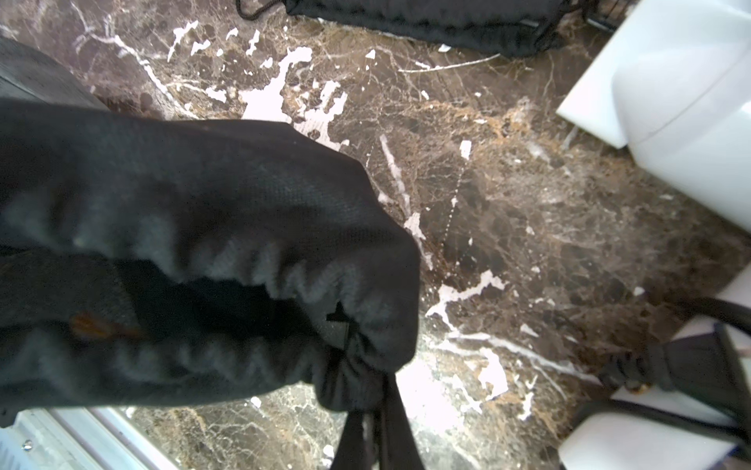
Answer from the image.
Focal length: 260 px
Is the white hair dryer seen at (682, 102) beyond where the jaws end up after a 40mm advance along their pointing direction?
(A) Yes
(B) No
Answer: A
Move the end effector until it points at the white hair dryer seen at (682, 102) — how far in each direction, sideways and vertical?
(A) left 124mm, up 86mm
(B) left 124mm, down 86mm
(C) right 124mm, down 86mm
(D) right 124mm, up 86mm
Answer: D
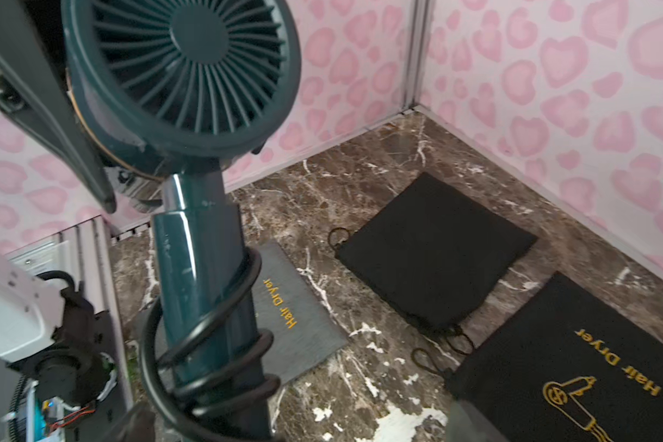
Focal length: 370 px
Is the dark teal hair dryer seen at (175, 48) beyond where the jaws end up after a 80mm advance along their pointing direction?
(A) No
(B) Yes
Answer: A
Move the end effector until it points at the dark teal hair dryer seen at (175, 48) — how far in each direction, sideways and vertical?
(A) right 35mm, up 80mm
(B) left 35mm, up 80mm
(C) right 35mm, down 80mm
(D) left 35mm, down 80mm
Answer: B
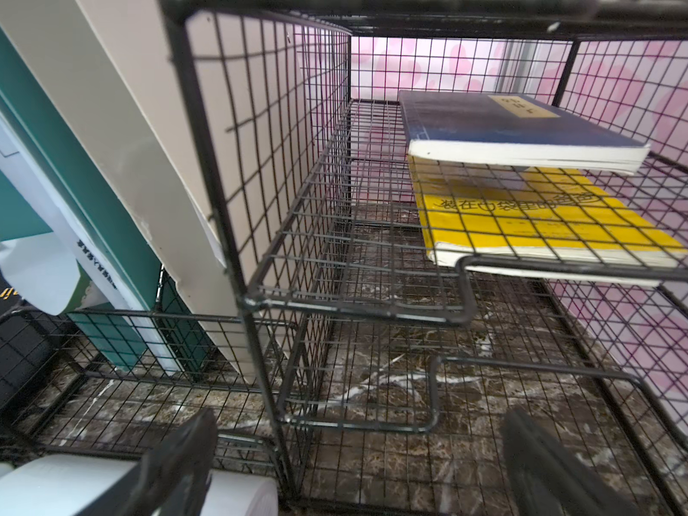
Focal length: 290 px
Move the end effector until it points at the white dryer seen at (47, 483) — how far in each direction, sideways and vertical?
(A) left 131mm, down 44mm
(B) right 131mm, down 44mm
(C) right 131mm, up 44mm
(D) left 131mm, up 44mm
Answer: A
